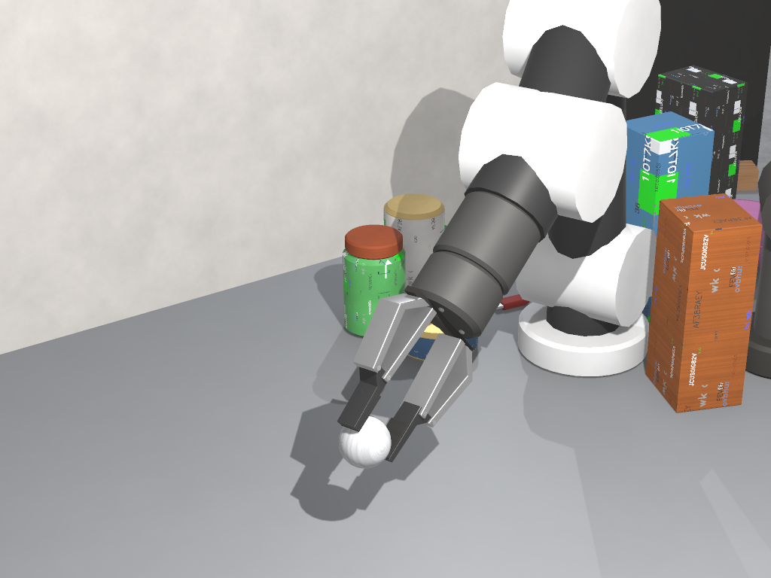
At what distance from the camera does the box at (702, 301) appear (m)? Return JSON. -> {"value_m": 1.4}
Tell me the distance between the jar at (370, 272) and the plug at (512, 302). Answer in m. Return JSON. -> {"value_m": 0.2}
How big is the depth gap between the jar at (370, 272) and the ball at (365, 444) (m)? Return JSON. -> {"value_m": 0.4}
